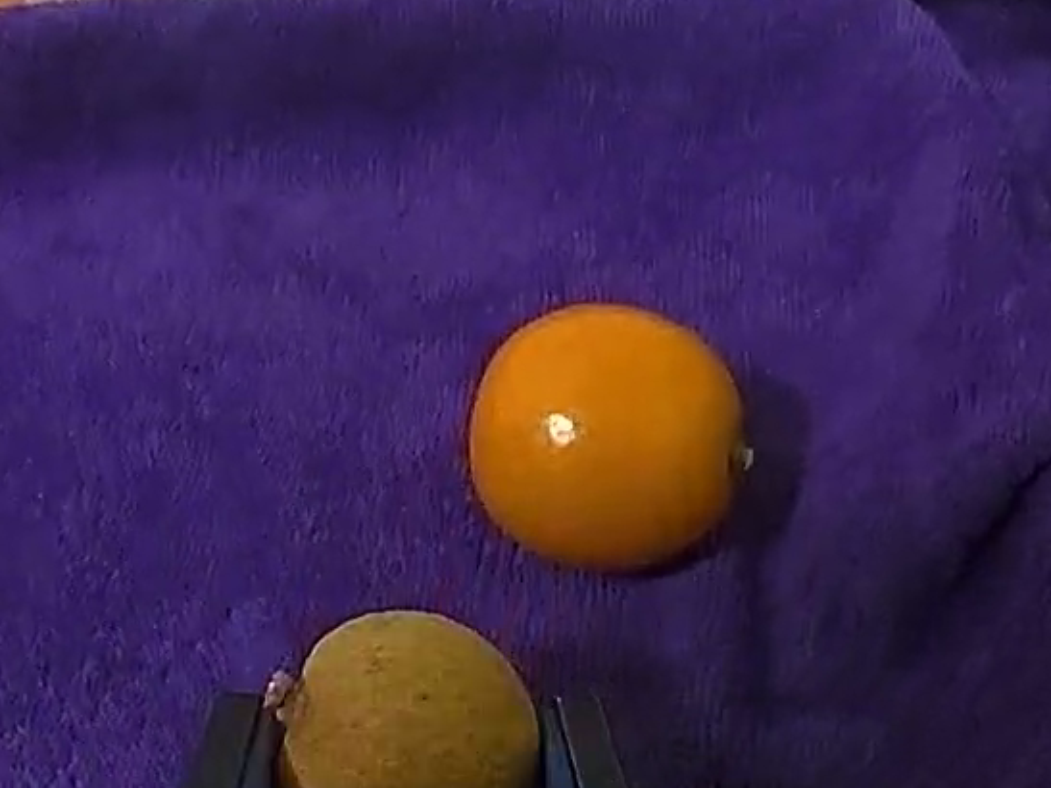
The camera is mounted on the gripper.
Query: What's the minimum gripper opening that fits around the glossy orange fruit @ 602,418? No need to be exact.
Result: 0.03 m
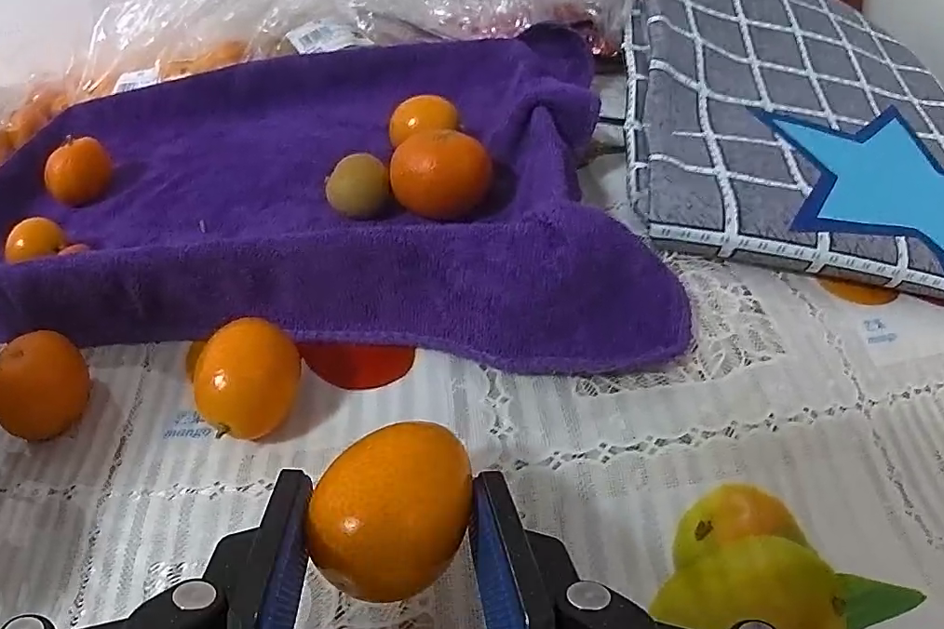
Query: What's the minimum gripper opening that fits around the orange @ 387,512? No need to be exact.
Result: 0.03 m
